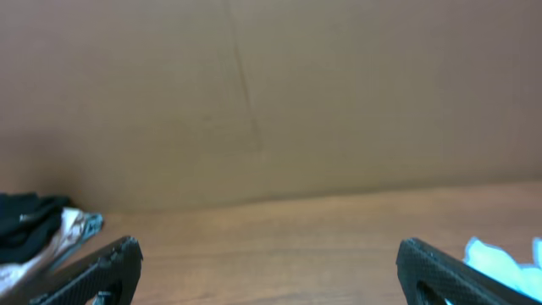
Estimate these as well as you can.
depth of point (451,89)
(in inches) 20.9 inches.
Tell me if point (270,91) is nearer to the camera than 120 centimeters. Yes.
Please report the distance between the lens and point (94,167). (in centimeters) 69.6 centimeters.
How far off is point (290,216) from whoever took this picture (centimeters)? 64.4 centimeters.
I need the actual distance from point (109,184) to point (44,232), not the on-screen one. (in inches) 6.7 inches.
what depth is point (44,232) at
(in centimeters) 60.0 centimeters.
